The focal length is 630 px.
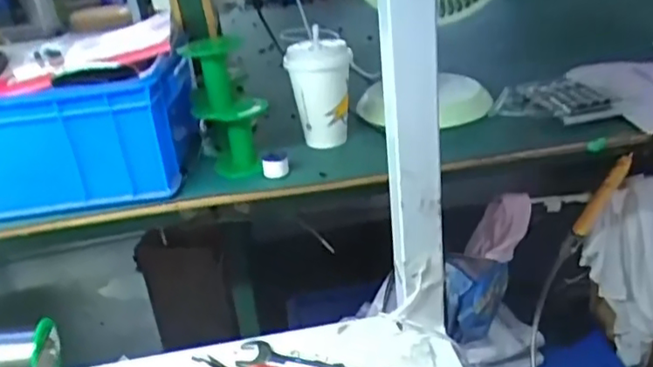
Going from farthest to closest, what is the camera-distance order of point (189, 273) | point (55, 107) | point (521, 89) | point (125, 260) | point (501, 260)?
point (125, 260) > point (189, 273) > point (501, 260) > point (521, 89) > point (55, 107)

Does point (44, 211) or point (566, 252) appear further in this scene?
point (566, 252)

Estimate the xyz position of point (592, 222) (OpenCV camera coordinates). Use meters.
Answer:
(0.401, 0.059, 0.949)

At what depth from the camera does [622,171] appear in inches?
35.81

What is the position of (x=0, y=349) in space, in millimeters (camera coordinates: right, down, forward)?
(-299, 153, 577)

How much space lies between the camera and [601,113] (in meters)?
0.726

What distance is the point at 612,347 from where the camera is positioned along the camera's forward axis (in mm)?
1089

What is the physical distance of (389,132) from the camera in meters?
0.580

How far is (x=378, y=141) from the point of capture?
2.383 feet

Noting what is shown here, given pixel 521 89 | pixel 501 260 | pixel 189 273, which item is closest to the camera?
pixel 521 89

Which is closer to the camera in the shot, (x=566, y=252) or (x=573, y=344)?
(x=566, y=252)

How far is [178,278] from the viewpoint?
158.7 cm

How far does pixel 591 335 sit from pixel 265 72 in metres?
0.745

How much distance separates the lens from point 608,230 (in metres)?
0.971

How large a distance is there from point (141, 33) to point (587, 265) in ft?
2.461

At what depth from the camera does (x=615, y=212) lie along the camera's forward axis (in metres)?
0.953

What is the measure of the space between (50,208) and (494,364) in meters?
0.720

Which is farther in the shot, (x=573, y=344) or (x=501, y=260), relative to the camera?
(x=573, y=344)

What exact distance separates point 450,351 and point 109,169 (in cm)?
38.6

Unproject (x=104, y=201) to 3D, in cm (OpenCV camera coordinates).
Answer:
(-22.6, 1.8, 64.1)

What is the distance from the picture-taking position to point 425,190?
584 millimetres

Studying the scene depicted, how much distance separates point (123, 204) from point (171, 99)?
12.5cm

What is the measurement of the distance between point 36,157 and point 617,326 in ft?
3.047
